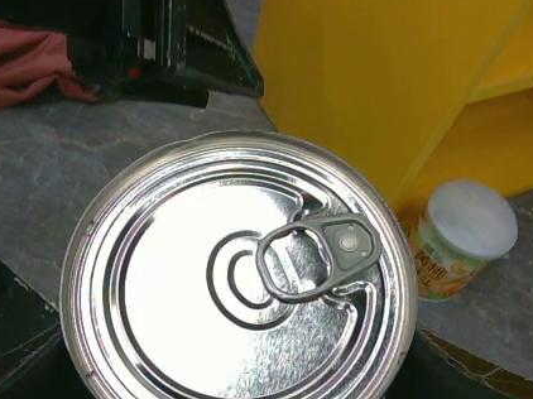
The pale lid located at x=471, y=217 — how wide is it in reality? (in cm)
roughly 7.3 cm
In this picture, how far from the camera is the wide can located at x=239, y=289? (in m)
roughly 0.115 m
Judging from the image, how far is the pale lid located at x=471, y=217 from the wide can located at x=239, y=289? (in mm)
roughly 333 mm
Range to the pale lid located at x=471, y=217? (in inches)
roughly 15.4 in
